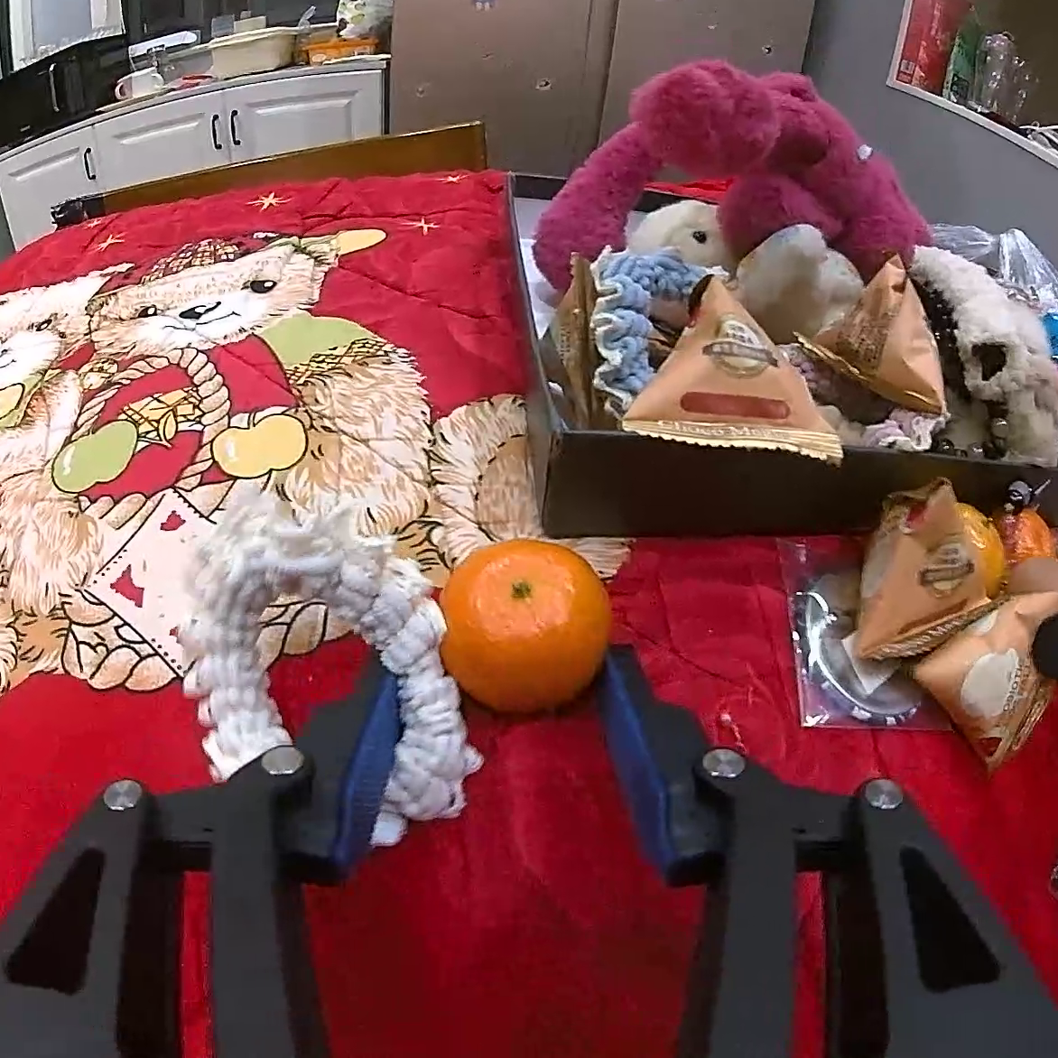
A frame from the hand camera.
* **required jaw opening for the orange tangerine:** 34mm
